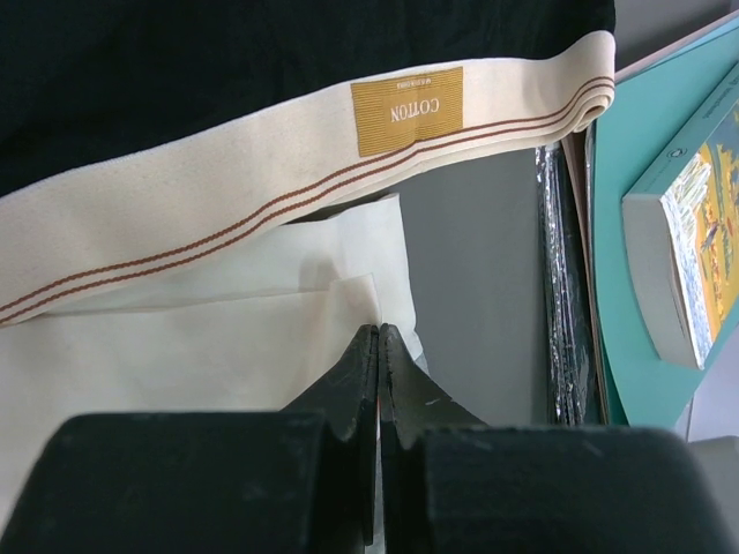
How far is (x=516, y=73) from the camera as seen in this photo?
7.79 inches

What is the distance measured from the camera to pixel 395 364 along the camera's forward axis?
107 mm

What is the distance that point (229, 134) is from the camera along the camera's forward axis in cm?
11.3

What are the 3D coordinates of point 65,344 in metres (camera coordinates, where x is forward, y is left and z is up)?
(0.116, 0.081, -0.017)

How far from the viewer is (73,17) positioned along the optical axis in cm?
9.5

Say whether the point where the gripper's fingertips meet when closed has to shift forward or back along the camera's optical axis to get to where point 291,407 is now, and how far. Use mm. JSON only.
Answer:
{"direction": "back", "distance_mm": 68}

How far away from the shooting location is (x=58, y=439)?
34mm

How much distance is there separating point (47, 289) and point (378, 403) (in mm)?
81

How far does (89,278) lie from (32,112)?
0.123ft

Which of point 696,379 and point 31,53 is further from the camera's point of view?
point 696,379

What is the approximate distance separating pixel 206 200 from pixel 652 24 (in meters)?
0.300

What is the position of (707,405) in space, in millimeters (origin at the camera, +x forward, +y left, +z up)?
(542, -403, -156)

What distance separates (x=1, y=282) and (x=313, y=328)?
0.089m

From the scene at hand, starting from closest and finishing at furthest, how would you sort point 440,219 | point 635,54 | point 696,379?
1. point 440,219
2. point 635,54
3. point 696,379

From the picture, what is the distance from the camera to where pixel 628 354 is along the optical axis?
28.4 centimetres

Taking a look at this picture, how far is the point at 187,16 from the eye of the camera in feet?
0.360

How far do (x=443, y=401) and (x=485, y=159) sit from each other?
14.8 centimetres

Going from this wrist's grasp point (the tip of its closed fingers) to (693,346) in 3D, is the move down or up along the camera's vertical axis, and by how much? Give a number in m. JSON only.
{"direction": "down", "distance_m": 0.024}

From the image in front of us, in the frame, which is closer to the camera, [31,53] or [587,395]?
[31,53]

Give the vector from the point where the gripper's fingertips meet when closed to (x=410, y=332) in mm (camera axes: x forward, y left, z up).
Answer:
(43, -14, -4)

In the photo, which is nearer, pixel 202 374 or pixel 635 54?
pixel 202 374

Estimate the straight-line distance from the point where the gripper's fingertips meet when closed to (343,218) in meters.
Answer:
0.043

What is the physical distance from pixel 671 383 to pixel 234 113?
34.0 cm

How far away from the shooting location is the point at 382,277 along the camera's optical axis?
0.177 metres

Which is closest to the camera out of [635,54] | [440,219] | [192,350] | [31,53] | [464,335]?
[31,53]

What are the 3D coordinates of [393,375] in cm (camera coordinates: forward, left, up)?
(9.9, -0.4, -2.1)

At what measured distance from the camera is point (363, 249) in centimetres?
16.8
